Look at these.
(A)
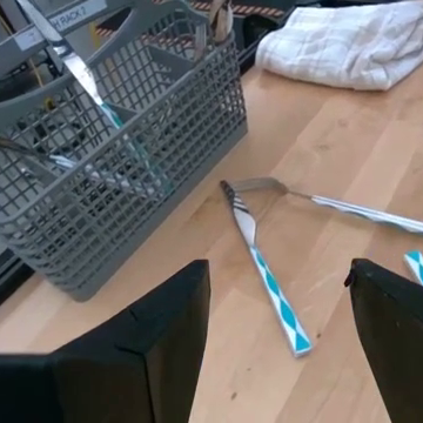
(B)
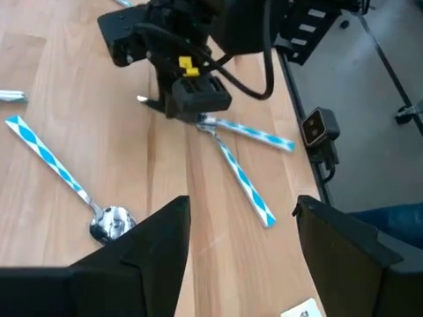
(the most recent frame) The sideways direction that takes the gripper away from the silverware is right.
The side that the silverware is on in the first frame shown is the right.
